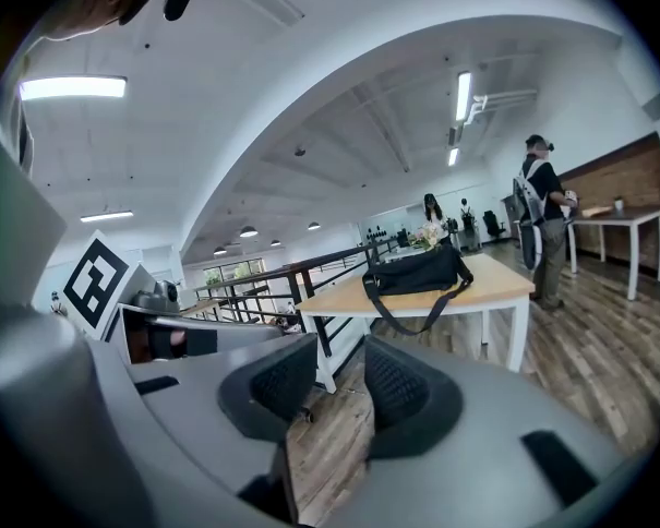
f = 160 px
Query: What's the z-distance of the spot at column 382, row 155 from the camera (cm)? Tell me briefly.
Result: 431 centimeters, roughly.
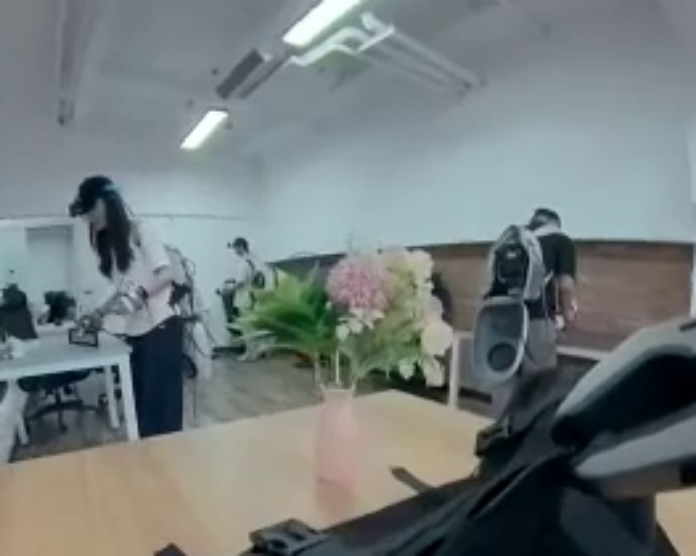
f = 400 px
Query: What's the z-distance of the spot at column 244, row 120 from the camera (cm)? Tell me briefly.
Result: 504 centimeters, roughly.
